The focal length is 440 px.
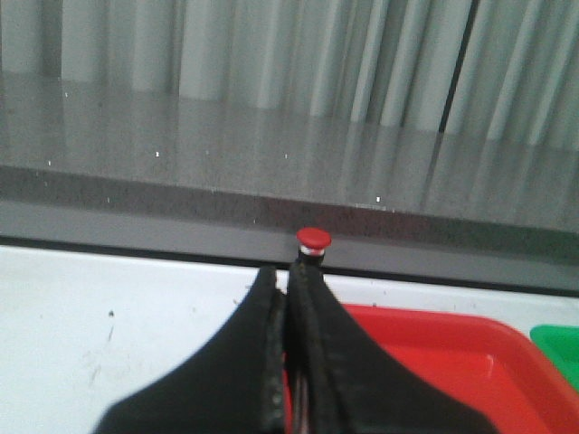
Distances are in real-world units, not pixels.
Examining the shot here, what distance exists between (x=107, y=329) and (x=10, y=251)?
19.2 cm

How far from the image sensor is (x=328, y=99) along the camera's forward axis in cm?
116.1

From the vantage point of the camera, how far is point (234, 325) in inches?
3.48

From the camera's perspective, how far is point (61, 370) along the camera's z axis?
1.170ft

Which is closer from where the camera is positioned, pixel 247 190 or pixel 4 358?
pixel 4 358

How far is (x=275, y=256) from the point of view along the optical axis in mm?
565

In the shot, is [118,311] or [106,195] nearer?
[118,311]

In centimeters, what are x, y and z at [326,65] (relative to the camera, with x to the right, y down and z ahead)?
(9.0, -33.0, 111.5)

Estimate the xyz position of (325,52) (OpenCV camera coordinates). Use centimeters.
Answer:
(8.7, -35.7, 110.2)

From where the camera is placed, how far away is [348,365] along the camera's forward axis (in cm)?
7.4

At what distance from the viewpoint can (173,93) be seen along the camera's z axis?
116.3 cm

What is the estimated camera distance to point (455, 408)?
0.207ft

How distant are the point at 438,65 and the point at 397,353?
0.893 metres

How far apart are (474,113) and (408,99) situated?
18.2 centimetres

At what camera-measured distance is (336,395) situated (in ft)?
0.217

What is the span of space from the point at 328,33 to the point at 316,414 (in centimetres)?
110.3

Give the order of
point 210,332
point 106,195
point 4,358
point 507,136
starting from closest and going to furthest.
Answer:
point 4,358, point 210,332, point 106,195, point 507,136

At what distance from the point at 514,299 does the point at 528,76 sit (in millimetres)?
818

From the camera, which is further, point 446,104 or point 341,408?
point 446,104

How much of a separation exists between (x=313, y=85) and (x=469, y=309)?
75.7 centimetres

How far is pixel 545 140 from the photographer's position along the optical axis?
4.100ft

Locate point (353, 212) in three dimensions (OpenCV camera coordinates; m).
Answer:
(0.077, 0.018, 0.542)

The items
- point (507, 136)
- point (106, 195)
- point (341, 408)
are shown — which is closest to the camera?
point (341, 408)
